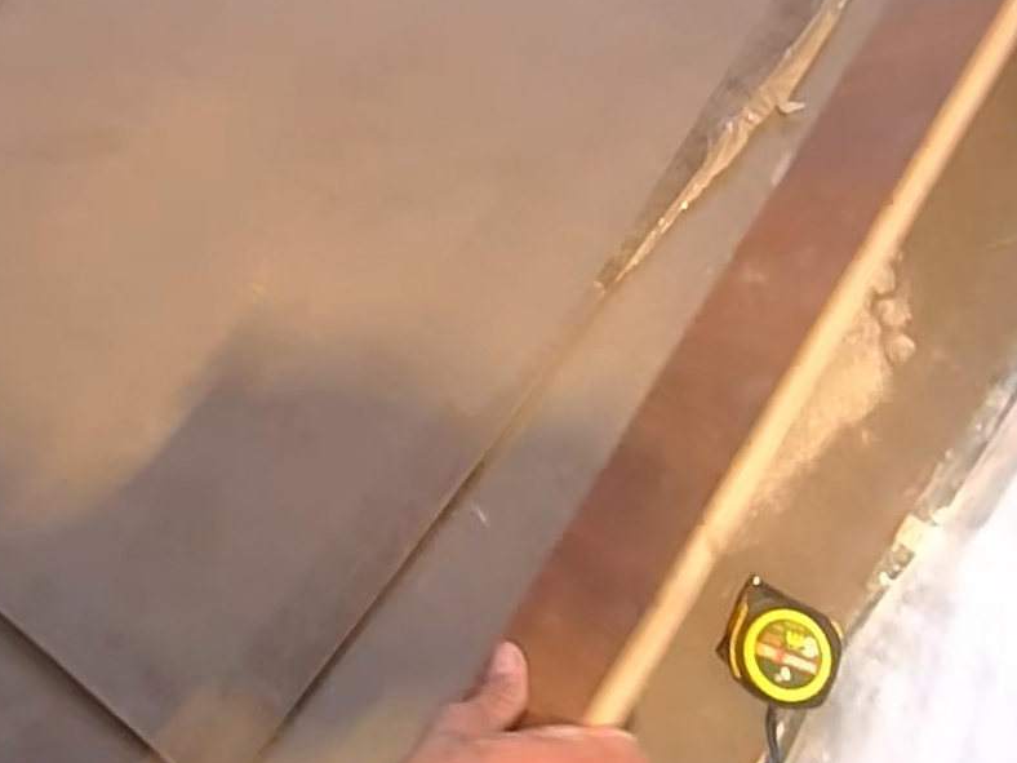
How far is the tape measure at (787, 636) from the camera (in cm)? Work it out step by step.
Edges: (727, 623), (835, 683)
Actual size: about 7.5 cm
Apparent size = sqrt((835 - 727)^2 + (683 - 623)^2) = 124 px
Focal length: about 860 px
Depth = focal length * actual size / apparent size = 860 * 7.5 / 124 = 52.0 cm
